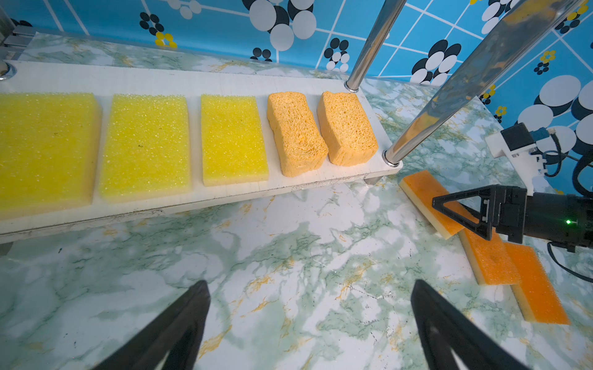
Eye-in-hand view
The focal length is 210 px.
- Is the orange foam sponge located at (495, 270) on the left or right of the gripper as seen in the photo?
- Right.
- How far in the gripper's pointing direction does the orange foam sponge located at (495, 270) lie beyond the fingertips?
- ~17.0 cm.
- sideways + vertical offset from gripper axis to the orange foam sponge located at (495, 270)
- 30.5 cm to the right, 20.2 cm down.
